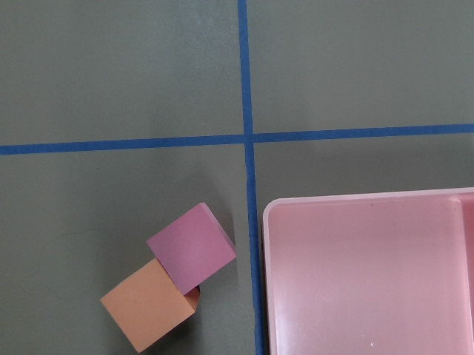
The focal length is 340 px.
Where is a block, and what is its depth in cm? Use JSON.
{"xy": [193, 247], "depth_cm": 29.5}
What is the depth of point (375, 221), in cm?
36.7
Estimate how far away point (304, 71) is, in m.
0.39
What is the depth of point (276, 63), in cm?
38.6
